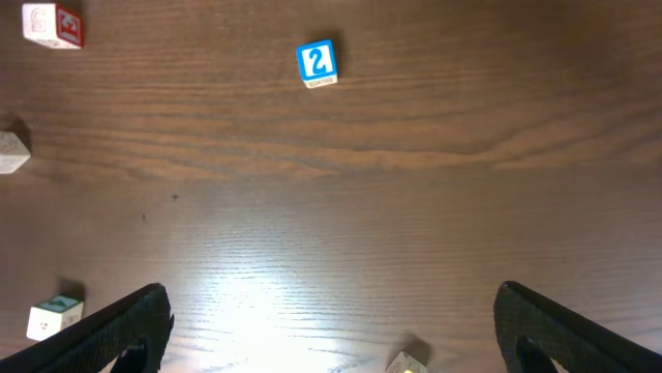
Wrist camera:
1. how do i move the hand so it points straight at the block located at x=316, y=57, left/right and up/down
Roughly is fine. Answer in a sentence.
It needs 1 cm left and 5 cm up.
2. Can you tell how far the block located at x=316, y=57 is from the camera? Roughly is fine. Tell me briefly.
About 28 cm.
